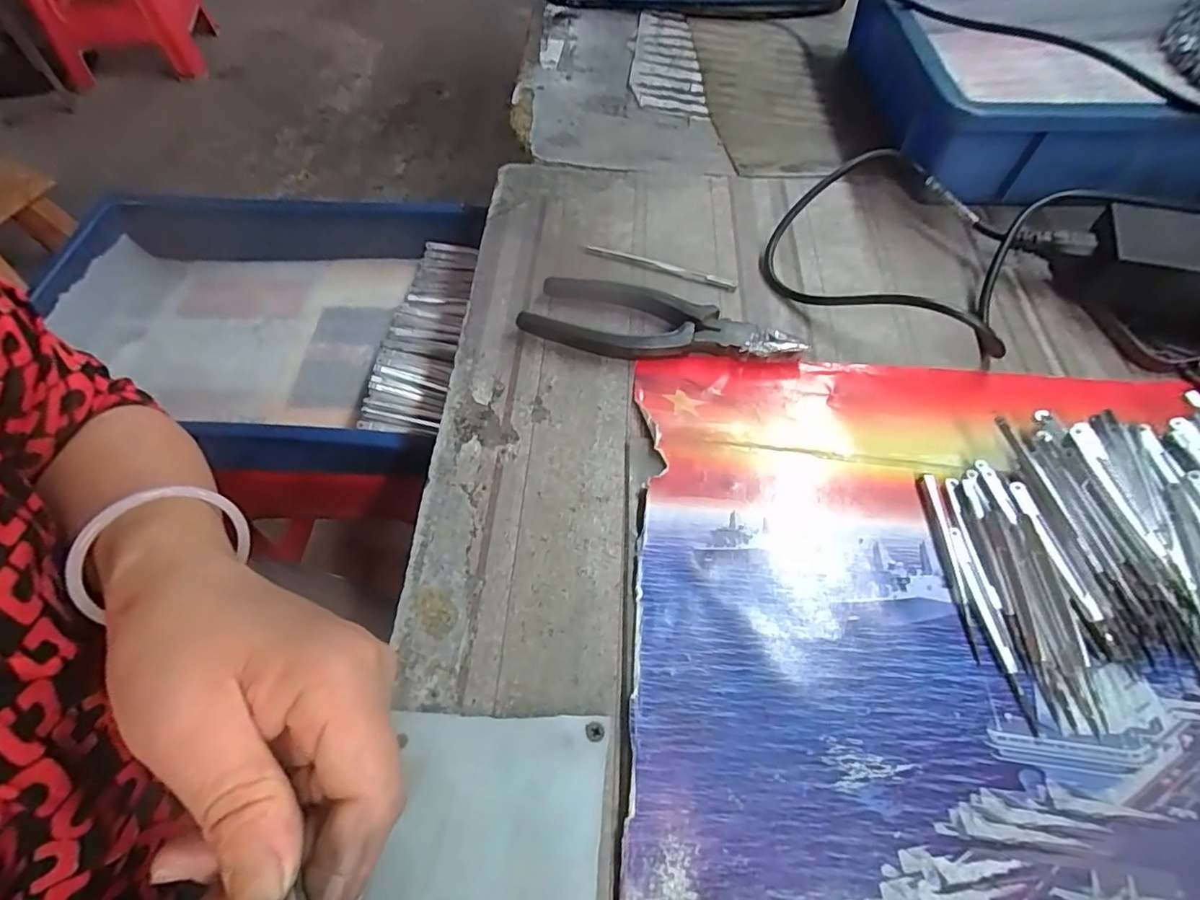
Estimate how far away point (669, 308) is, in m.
0.342
